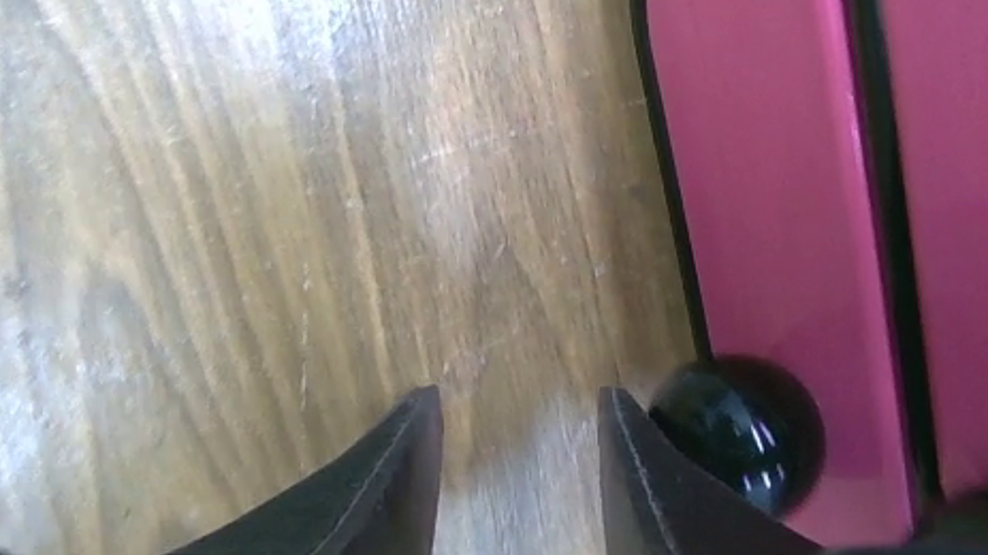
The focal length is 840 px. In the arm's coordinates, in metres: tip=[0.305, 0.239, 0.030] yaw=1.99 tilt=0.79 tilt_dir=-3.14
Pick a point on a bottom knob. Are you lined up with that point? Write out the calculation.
Bottom knob: at (728, 421)
Spot straight below the gripper: (490, 386)
Gap right in the picture: about 0.026 m
Gap up in the picture: about 0.003 m
Picture right, in the arm's axes = (cos(yaw), sin(yaw)) = (cos(1.99), sin(1.99)) = (-0.407, 0.913)
Picture up, in the arm's axes = (-sin(yaw), cos(yaw)) = (-0.913, -0.407)
Move = gap right * picture right + gap up * picture up = 0.026 * (-0.407, 0.913) + 0.003 * (-0.913, -0.407) = (-0.013, 0.023) m
Goal = tip + move = (0.305, 0.239) + (-0.013, 0.023) = (0.292, 0.262) m
Distance to move = sqrt((-0.013)^2 + 0.023^2) = 0.026 m
Lined up (within 0.02 m)? 0.026 >= 0.02, so no
